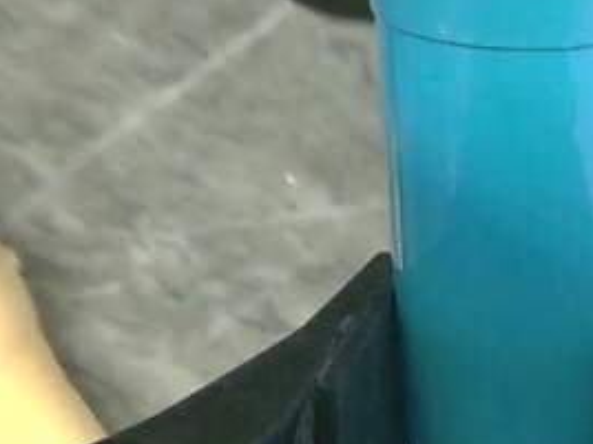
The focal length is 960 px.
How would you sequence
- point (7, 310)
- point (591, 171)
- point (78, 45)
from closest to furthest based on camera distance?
point (591, 171) < point (7, 310) < point (78, 45)

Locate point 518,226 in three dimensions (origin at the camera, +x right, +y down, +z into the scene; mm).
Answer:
(23, 1, 101)

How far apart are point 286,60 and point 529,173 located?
0.264 metres

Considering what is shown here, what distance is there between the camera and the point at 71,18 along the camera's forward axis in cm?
34.0

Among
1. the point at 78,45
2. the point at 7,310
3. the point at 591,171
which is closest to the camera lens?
the point at 591,171

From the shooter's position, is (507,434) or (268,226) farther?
(268,226)

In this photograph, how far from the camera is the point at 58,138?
13.49 inches

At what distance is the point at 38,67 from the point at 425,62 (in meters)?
0.262

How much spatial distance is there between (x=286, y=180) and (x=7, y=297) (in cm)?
9.9

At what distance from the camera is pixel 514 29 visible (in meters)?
0.089

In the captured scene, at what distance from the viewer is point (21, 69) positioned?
33.8 centimetres

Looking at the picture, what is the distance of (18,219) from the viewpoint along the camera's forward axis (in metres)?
0.343

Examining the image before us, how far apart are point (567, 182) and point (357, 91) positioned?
26.7 centimetres

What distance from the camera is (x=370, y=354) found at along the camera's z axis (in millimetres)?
108

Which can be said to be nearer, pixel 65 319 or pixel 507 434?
pixel 507 434

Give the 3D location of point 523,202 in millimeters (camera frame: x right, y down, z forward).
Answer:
(24, -2, 99)

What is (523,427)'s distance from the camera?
0.114 metres

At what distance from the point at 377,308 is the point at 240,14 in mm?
249

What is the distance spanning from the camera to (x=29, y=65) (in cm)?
33.9

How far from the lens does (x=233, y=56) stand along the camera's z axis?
13.82 inches

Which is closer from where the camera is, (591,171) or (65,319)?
(591,171)

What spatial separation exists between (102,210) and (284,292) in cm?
6.7

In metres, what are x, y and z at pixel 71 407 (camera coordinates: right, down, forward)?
(-0.064, 0.055, 0.324)
